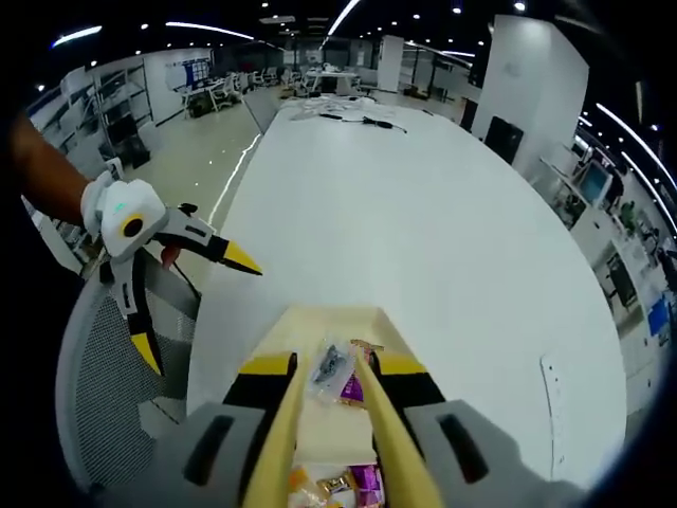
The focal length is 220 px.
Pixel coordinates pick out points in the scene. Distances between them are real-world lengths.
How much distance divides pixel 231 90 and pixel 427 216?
6.09m

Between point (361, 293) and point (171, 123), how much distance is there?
683.5 centimetres

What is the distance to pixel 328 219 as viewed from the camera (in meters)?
0.43

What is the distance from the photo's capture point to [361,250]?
385 mm

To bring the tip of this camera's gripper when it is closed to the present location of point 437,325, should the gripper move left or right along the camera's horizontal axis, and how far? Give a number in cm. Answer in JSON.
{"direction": "right", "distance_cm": 14.1}

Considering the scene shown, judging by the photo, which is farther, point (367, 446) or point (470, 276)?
point (470, 276)

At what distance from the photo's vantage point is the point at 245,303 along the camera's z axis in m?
0.31

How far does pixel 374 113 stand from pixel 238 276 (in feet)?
3.56

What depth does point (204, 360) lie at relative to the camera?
0.24 metres

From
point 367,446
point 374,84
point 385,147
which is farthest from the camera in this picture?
point 374,84

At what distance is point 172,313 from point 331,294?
25.7 centimetres

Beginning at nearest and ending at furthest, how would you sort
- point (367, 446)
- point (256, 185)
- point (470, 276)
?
1. point (367, 446)
2. point (470, 276)
3. point (256, 185)

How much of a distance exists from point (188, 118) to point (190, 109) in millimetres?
514

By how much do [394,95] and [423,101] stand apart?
0.85m

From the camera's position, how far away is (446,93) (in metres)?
3.98

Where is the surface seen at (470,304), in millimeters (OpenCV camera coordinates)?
(228, 81, 322)

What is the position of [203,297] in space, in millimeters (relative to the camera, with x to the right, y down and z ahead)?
(-209, 66, 305)

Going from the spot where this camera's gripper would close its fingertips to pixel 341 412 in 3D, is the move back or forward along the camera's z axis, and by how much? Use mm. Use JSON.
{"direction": "forward", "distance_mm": 88}

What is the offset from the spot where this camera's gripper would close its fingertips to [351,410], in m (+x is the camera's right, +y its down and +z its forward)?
(0.008, 0.126, 0.090)

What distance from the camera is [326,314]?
279 millimetres

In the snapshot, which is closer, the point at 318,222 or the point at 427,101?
the point at 318,222

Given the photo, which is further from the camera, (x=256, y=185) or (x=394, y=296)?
(x=256, y=185)

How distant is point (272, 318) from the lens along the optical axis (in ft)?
0.97

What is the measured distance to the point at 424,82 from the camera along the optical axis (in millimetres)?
4229

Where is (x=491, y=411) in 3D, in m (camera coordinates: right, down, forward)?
(0.226, 0.225, 0.203)

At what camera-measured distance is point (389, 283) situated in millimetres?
344

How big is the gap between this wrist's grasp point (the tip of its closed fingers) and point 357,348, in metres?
0.14
